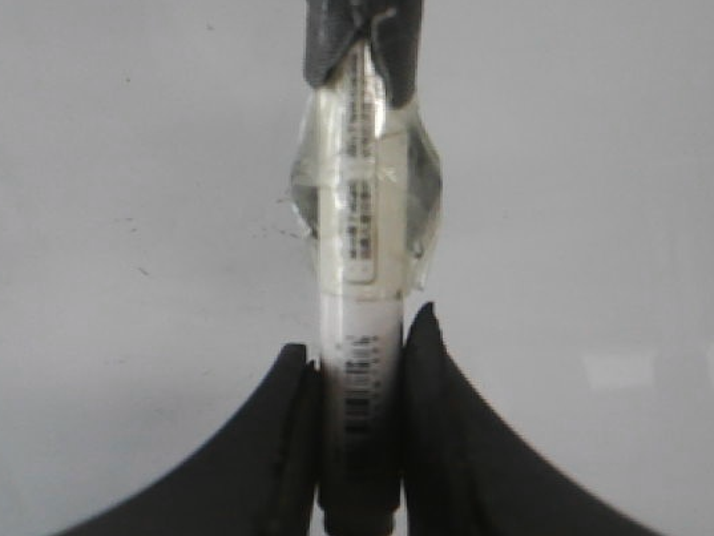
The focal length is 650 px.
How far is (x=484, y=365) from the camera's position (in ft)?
0.863

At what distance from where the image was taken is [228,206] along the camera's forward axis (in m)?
0.234

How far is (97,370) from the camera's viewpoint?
0.271m

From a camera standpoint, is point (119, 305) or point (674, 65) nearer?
point (674, 65)

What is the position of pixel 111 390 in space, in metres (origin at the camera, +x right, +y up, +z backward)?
(-0.102, -0.051, -0.276)

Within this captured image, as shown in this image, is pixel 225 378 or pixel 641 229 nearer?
pixel 641 229

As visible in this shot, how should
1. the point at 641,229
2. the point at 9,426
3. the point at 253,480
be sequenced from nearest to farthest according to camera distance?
the point at 253,480, the point at 641,229, the point at 9,426

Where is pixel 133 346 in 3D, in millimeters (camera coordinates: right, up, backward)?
(-89, -31, -265)

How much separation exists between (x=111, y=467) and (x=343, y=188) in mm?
239

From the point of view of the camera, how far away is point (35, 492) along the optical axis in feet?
1.000

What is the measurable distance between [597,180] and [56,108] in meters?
0.186

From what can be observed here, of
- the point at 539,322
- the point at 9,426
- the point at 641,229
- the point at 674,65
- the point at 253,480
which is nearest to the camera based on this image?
the point at 253,480

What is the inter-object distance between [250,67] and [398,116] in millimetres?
119

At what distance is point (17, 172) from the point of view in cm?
23.1

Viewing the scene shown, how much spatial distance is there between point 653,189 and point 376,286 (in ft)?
0.513

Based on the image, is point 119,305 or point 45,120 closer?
point 45,120

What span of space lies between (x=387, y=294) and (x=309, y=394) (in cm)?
2.1

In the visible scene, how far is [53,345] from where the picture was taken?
26.6 cm

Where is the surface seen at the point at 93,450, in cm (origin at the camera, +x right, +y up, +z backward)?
(-11.5, -7.9, -29.2)

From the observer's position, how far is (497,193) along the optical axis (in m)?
0.228

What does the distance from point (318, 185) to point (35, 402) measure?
0.733ft

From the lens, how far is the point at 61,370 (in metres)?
0.272

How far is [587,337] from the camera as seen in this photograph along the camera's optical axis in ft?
0.837
